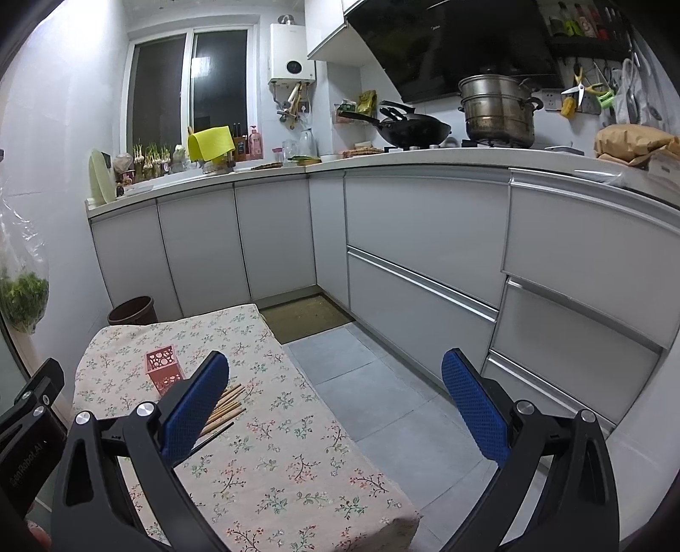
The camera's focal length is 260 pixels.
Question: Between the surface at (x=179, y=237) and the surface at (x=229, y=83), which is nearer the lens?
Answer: surface at (x=179, y=237)

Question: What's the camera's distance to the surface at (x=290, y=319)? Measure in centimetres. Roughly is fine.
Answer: 139

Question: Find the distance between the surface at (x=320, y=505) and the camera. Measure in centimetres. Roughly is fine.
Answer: 27

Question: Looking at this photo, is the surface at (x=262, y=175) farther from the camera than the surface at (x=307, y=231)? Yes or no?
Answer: no

